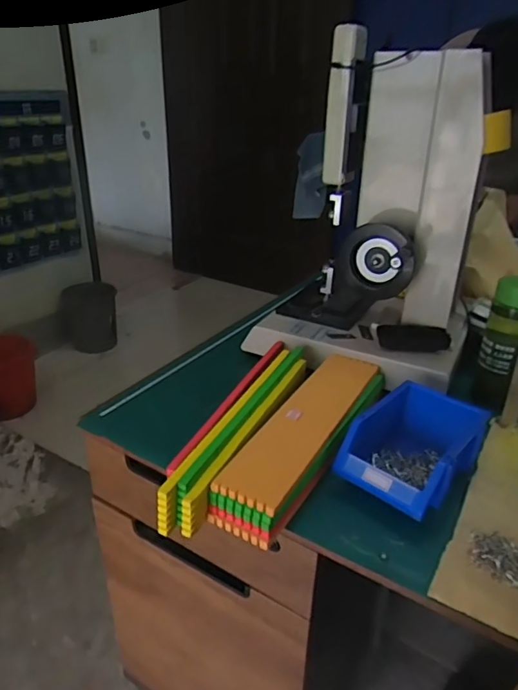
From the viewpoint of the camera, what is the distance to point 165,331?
108.03 inches

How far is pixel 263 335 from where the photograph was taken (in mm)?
910

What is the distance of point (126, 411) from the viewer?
2.664 ft

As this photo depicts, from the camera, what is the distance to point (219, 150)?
2.72 metres

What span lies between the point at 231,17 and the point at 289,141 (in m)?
0.63

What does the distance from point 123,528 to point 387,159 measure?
28.61 inches

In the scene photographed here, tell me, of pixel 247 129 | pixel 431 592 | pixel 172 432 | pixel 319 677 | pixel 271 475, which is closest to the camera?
pixel 431 592

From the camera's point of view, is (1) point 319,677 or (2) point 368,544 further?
(1) point 319,677

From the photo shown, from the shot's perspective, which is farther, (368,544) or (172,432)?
(172,432)

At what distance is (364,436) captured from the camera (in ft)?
2.47

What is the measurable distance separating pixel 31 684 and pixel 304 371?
3.239 feet

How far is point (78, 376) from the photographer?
238.2cm

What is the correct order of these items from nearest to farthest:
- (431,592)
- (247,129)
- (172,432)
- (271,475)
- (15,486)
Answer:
(431,592)
(271,475)
(172,432)
(15,486)
(247,129)

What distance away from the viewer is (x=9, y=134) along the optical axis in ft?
6.61

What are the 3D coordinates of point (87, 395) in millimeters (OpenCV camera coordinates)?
(-764, 225, 2291)

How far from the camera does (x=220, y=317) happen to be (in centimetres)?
261.6

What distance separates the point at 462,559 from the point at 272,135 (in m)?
2.25

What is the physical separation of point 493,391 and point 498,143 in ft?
1.19

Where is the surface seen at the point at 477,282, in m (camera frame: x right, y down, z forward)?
(0.384, -0.109, 0.904)

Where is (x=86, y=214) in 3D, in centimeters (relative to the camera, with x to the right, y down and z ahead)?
(-83.0, -62.9, 248.0)

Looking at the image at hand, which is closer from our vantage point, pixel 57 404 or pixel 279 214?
pixel 57 404

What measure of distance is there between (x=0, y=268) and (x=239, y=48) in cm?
147.0

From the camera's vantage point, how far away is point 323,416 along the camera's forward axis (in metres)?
0.71
